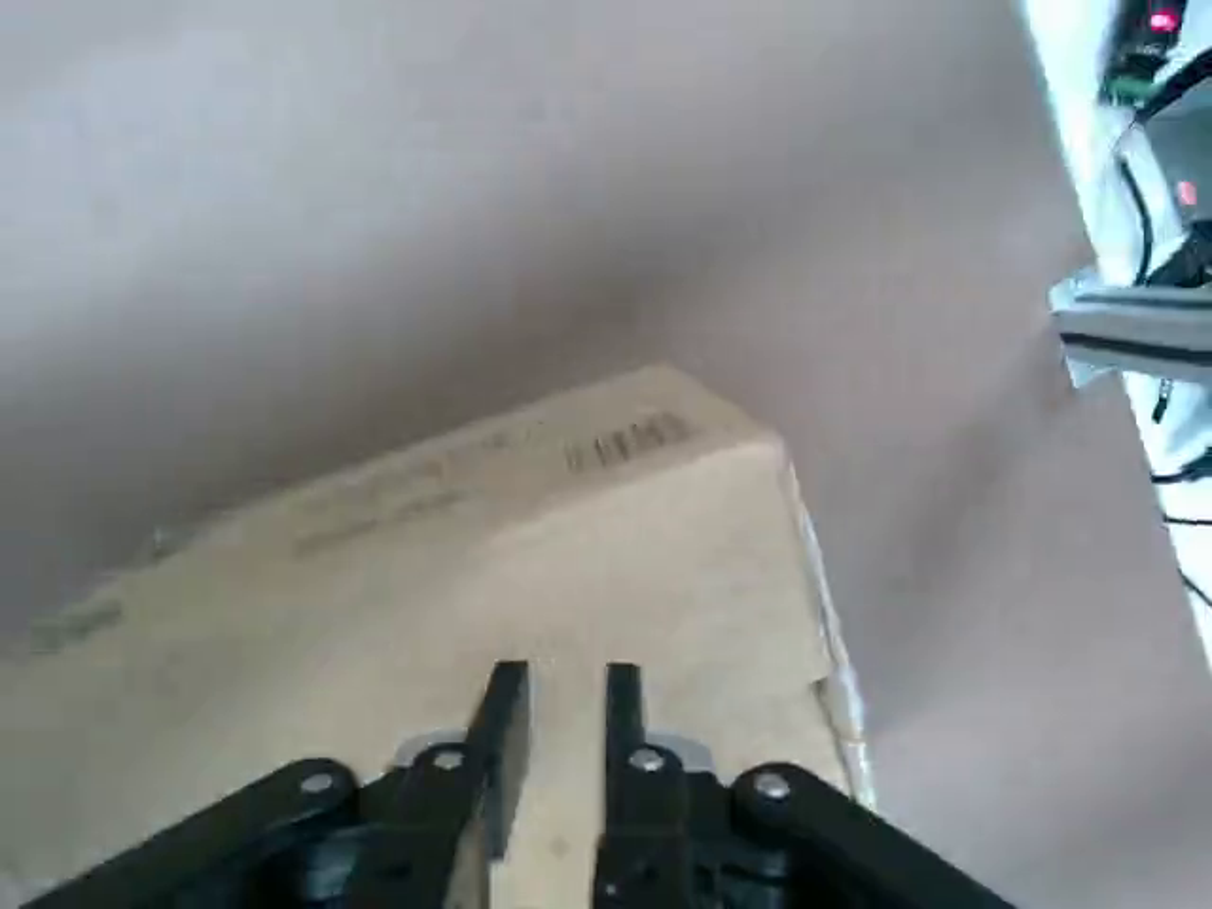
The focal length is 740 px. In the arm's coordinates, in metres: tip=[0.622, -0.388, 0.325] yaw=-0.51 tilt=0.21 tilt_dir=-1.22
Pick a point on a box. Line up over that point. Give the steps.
Box: at (569, 550)
Where the gripper would land: (537, 506)
Offset right in the image ~ 0.010 m
Offset up in the image ~ -0.014 m
Image right, in the arm's axes = (cos(yaw), sin(yaw)) = (cos(-0.51), sin(-0.51)) = (0.873, -0.488)
Image up, in the arm's axes = (-sin(yaw), cos(yaw)) = (0.488, 0.873)
Move = offset right * image right + offset up * image up = 0.010 * (0.873, -0.488) + (-0.014) * (0.488, 0.873) = (0.002, -0.017) m
Target = tip + move = (0.622, -0.388) + (0.002, -0.017) = (0.624, -0.405) m
Length of the move = sqrt(0.002**2 + (-0.017)**2) = 0.017 m
Lined up already (within 0.02 m)? 0.017 < 0.02, so yes
